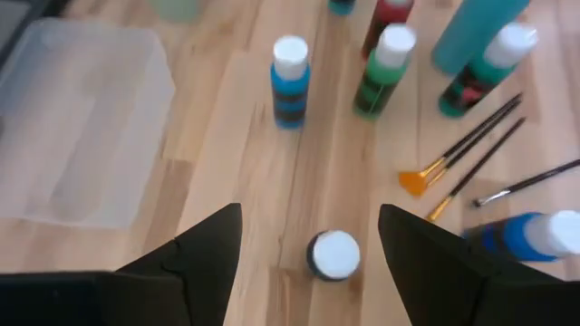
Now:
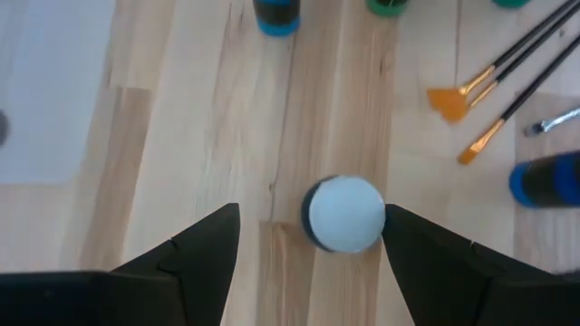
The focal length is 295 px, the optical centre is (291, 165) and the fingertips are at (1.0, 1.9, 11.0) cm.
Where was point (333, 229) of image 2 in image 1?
[329, 262]
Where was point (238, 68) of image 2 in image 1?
[259, 152]
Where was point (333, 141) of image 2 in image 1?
[327, 206]
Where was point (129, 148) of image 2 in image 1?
[172, 205]
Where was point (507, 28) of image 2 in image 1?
[452, 131]
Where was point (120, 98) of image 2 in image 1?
[170, 167]
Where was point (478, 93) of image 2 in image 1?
[434, 176]
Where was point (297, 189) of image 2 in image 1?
[300, 242]
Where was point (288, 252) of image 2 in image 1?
[291, 292]
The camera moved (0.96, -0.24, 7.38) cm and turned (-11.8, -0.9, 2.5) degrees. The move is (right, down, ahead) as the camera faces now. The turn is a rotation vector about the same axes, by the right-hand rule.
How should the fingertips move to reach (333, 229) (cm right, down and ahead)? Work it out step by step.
In image 1: (329, 262)
Lens distortion: small
With the camera's turn undone = (329, 262) rotated by (11.8, 0.9, -2.5) degrees = (335, 197)
Shift in y = 197 − 229 = -32 px
Pixels from centre = 197 − 165 = 32 px
Depth = (focal length × move down − pixels from centre × move ahead) ÷ shift = (295 × (-0.24) − 32 × 7.38) ÷ (-32) = (-70.8 − 236.16) ÷ (-32) = -306.96 ÷ (-32) = 9.6 cm
Right of the camera = (x − centre x) × depth ÷ focal length = (333 − 291) × 9.6 ÷ 295 = 1.4 cm
Down from the camera = (y − centre y) × depth ÷ focal length = (229 − 165) × 9.6 ÷ 295 = 2.1 cm
From the fingertips = (right, down, depth) − fingertips = (1.4, 2.1, 9.6) − (1.0, 1.9, 11.0) = (0.4, 0.2, -1.4) cm
Between the fingers? yes
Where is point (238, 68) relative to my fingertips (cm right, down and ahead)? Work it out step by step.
In image 1: (259, 152)
Lens distortion: small
With the camera's turn undone = (259, 152) rotated by (11.8, 0.9, -2.5) degrees = (261, 91)
Shift in x = 261 − 238 = 23 px
Pixels from centre = 261 − 291 = -30 px
Depth = (focal length × move right − pixels from centre × move ahead) ÷ shift = (295 × 0.96 − (-30) × 7.38) ÷ 23 = (283.2 − (-221.4)) ÷ 23 = 504.6 ÷ 23 = 21.9 cm
Right of the camera = (x − centre x) × depth ÷ focal length = (238 − 291) × 21.9 ÷ 295 = -3.9 cm
Down from the camera = (y − centre y) × depth ÷ focal length = (68 − 165) × 21.9 ÷ 295 = -7.2 cm
From the fingertips = (right, down, depth) − fingertips = (-3.9, -7.2, 21.9) − (1.0, 1.9, 11.0) = (-4.9, -9.1, 10.9) cm
Between the fingers? no
